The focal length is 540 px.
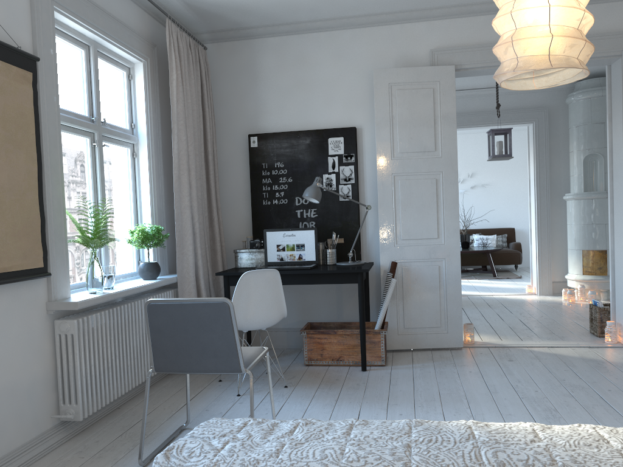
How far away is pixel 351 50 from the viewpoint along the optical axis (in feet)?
15.1

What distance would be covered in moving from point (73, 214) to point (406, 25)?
3.05 meters

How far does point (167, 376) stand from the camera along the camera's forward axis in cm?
405

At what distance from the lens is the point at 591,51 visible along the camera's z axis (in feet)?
6.11

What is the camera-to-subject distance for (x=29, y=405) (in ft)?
8.83

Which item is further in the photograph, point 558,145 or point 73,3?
point 558,145

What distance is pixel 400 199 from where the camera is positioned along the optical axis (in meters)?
4.45

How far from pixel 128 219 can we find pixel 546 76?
9.72ft

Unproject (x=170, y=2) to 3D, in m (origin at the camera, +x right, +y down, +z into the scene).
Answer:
(-1.07, -1.82, 4.09)

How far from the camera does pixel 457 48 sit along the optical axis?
443cm

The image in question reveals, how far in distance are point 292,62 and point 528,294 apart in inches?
185

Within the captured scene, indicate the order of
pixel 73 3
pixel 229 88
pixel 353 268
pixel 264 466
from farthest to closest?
pixel 229 88
pixel 353 268
pixel 73 3
pixel 264 466

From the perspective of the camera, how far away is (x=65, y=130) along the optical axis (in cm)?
321

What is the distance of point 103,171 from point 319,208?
5.98ft

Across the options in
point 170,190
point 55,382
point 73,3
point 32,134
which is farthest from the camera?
point 170,190

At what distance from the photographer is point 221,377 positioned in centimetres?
398

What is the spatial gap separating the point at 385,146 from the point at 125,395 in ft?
8.91

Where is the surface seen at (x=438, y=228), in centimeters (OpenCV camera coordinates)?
(106, -12, 447)

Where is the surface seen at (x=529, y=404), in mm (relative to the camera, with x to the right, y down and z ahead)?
(1273, 941, 3156)

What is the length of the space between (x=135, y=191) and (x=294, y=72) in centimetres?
174

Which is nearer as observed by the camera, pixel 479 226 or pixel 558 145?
pixel 558 145

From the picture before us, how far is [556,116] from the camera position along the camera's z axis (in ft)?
23.6
